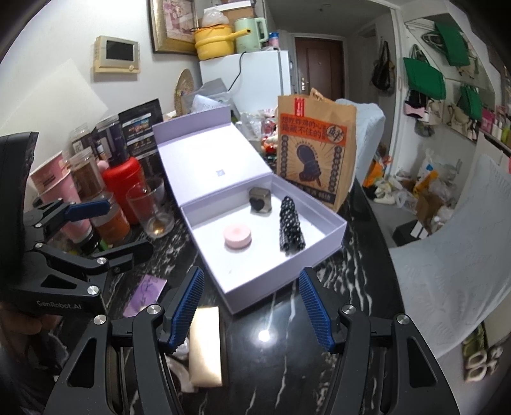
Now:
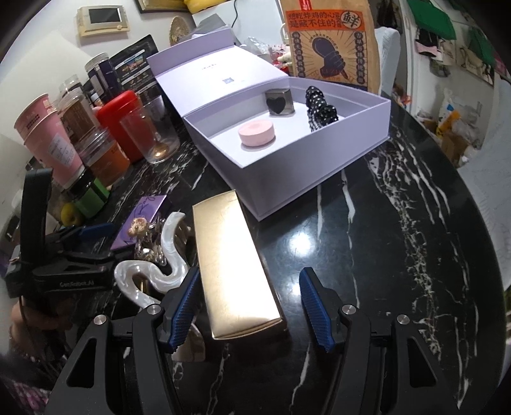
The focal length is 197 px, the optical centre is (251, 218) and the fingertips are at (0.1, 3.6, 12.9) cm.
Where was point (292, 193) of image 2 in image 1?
[255, 299]
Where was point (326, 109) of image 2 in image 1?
[292, 230]
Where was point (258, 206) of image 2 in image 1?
[232, 307]
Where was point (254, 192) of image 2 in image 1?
[230, 302]
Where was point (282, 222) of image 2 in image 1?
[247, 316]
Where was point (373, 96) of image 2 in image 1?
[334, 216]
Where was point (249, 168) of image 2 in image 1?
[229, 292]
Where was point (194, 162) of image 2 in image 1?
[187, 248]
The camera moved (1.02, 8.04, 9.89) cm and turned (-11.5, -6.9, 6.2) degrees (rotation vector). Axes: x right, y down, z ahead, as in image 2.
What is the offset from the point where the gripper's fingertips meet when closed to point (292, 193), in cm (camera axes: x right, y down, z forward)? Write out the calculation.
Same point in image 1: (255, 299)
Lens distortion: too large to triangulate
Depth by eye ≈ 17.7 cm
Right of the camera = (x - centre x) · depth / focal length = (292 - 251) · 17.7 / 197 = 3.7 cm
Down from the camera = (y - centre y) · depth / focal length = (193 - 218) · 17.7 / 197 = -2.2 cm
From the fingertips = (right, down, depth) - fingertips = (3.7, -2.2, 17.7) - (0.1, 3.6, 12.9) = (3.6, -5.8, 4.8) cm
Is that point where the fingertips would close? no
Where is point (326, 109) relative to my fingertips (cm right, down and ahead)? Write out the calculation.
Same point in image 1: (292, 230)
Lens distortion: too large to triangulate
Depth by eye ≈ 20.0 cm
Right of the camera ≈ 9.1 cm
Down from the camera ≈ -13.1 cm
From the fingertips = (right, down, depth) - fingertips = (9.1, -13.1, 20.0) - (0.1, 3.6, 12.9) = (9.0, -16.7, 7.1) cm
Is that point where the fingertips would close? no
